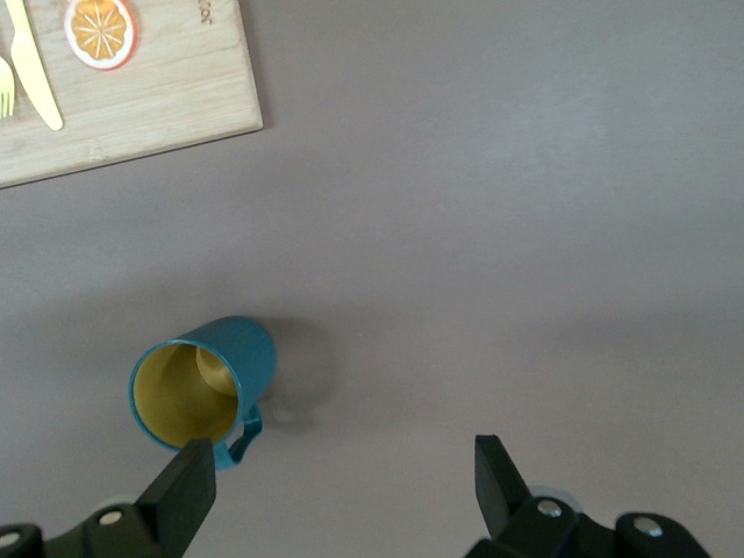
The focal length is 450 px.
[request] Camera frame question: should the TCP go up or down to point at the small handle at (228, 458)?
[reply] Down.
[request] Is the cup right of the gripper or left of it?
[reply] Left.
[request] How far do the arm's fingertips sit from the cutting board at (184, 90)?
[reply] 328 mm.
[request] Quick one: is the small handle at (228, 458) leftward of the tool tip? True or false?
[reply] True.
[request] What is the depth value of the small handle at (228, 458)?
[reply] 324 mm.
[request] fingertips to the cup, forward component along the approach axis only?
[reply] 225 mm.
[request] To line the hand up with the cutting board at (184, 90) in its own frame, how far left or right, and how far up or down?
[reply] Left 142 mm, up 191 mm.
